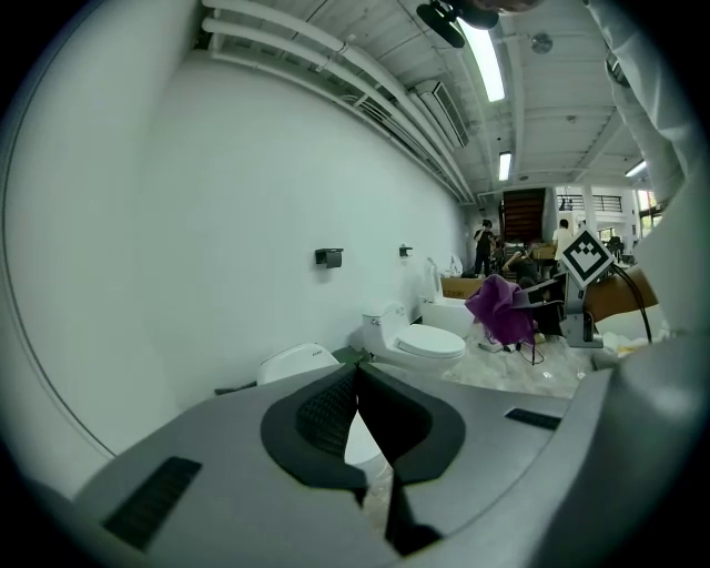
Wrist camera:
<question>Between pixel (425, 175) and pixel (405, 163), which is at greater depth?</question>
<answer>pixel (425, 175)</answer>
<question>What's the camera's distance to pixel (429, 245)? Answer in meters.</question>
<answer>2.69 m</answer>
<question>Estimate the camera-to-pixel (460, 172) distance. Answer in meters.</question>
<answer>2.69 m</answer>
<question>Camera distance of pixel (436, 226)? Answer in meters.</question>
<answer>2.94 m</answer>
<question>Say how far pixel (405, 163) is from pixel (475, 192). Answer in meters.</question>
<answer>3.56 m</answer>
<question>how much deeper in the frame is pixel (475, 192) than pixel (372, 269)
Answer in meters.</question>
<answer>2.38 m</answer>
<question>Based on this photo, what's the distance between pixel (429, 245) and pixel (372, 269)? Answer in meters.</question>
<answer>1.62 m</answer>
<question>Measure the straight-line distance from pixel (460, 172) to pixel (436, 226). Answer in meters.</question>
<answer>1.30 m</answer>
